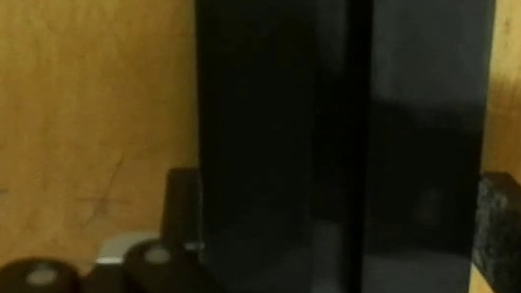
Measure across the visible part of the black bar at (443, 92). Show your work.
Physical size ≈ 2.5 cm
Edges: (371, 90), (486, 94)
Apparent size = sqrt((486 - 371)^2 + (94 - 90)^2) = 115 px
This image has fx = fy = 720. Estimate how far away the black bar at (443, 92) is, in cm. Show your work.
Depth = focal length * physical size / apparent size = 720 * 2.5 / 115 = 15.7 cm
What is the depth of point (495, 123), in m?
0.173
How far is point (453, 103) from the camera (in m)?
0.155
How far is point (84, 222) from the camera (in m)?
0.178
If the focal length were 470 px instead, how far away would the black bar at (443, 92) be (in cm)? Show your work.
Depth = focal length * physical size / apparent size = 470 * 2.5 / 115 = 10.2 cm
